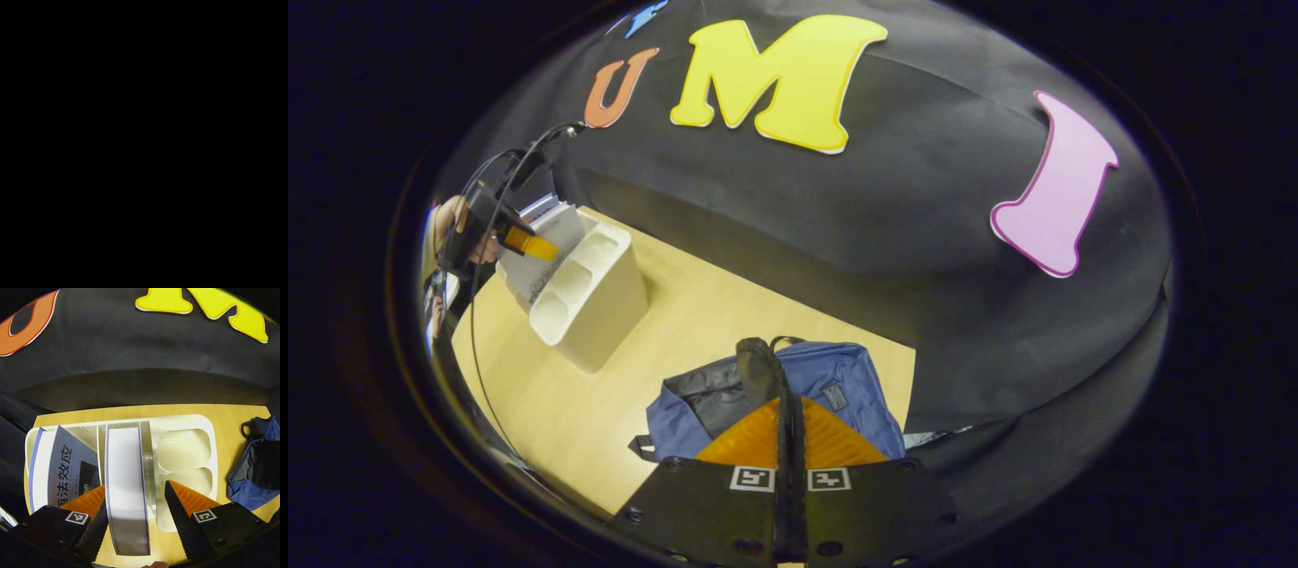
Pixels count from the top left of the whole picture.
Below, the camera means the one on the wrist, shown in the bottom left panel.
<question>Okay, how far behind point x=92, y=453 does point x=143, y=396 sit? A rough figure will do.</question>
<answer>Just about 7 in.</answer>
<question>The white bookshelf @ x=185, y=422 to the grey-covered book @ x=65, y=470, how far? A rough figure will do.</question>
<answer>It comes to 7 in.</answer>
<question>Check if the white bookshelf @ x=185, y=422 is closer to camera than the grey-covered book @ x=65, y=470. (yes/no)</question>
<answer>No</answer>
<question>Along the viewing direction, how far away is point x=141, y=524? A rough figure will do.</question>
<answer>Close to 3 in.</answer>
<question>Estimate how far point x=92, y=453 lies from point x=231, y=451 in the physical scene. A rough figure will do.</question>
<answer>That's roughly 16 in.</answer>
